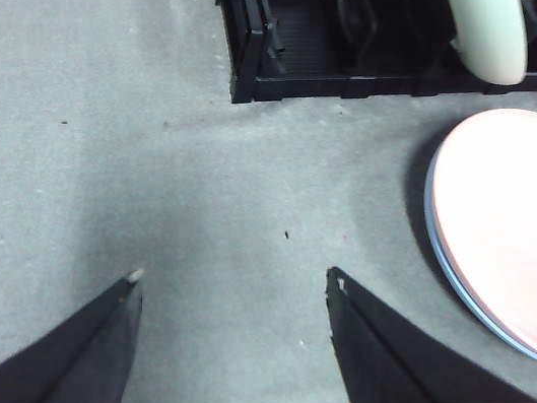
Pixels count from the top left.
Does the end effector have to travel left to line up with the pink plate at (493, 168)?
no
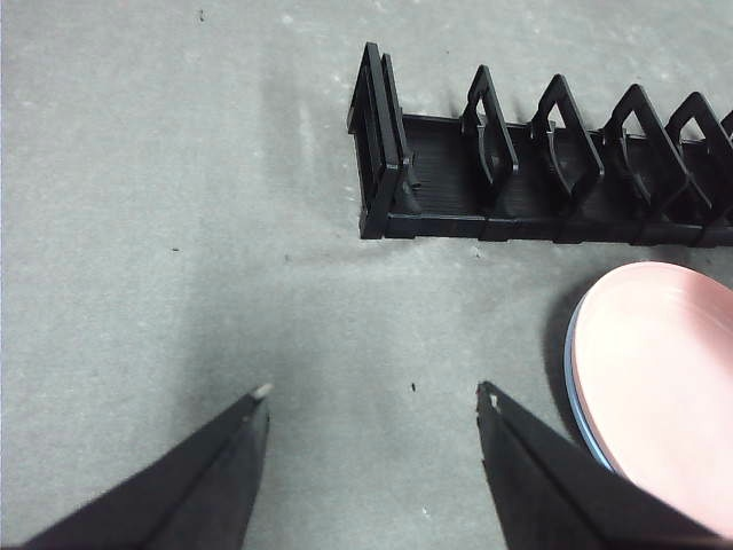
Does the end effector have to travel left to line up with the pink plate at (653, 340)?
no
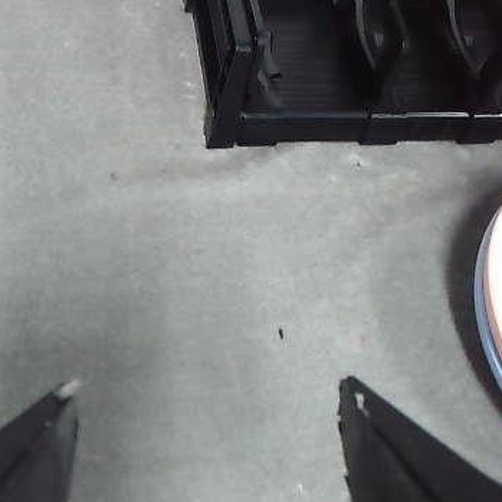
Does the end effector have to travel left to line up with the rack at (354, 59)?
no
